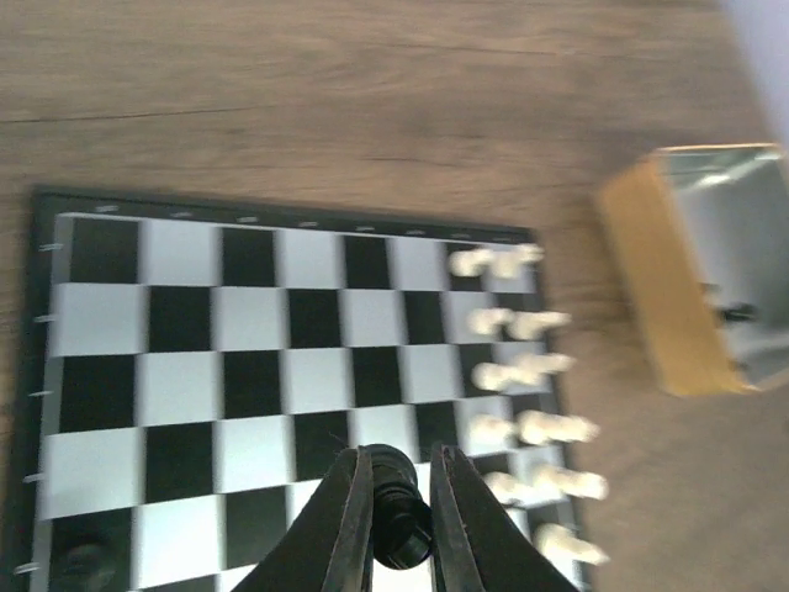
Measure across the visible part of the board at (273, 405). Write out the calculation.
Physical span ≈ 21.1 cm
Edges: (19, 387), (470, 419)
Span in the image = sqrt((470 - 19)^2 + (419 - 387)^2) = 452 px
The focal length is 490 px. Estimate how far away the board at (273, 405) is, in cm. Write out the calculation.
Distance = focal length * physical span / span in the image = 490 * 21.1 / 452 = 22.9 cm
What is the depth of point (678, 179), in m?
0.44
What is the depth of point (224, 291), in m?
0.23
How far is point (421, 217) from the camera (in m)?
0.31
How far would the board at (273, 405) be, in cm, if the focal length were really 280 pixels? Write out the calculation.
Distance = focal length * physical span / span in the image = 280 * 21.1 / 452 = 13.1 cm
